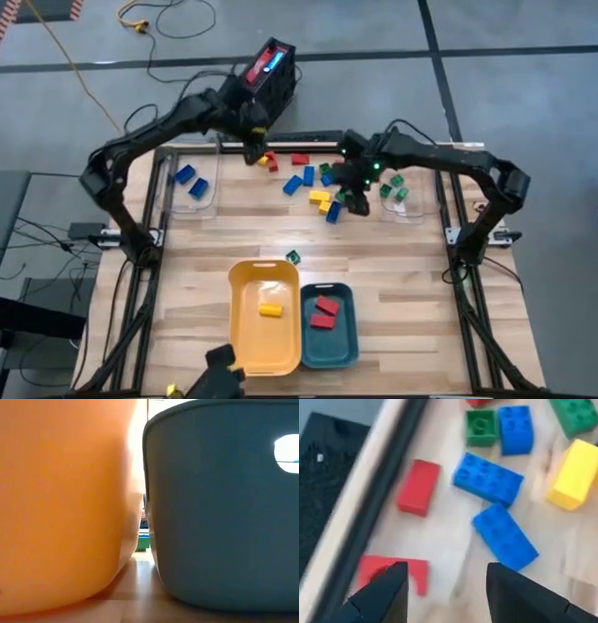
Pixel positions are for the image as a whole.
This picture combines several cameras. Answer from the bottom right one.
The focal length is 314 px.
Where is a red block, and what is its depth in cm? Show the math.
Position in the image: (419, 488)
Endpoints: (402, 481), (433, 492)
Size in pixels = sqrt((433 - 402)**2 + (492 - 481)**2) = 33 px
True size ~ 3.3 cm
Depth = focal length * true size / size in pixels = 314 * 3.3 / 33 = 31.4 cm
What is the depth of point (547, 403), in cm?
35.0
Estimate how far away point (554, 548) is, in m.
0.31
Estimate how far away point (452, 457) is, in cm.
33.6
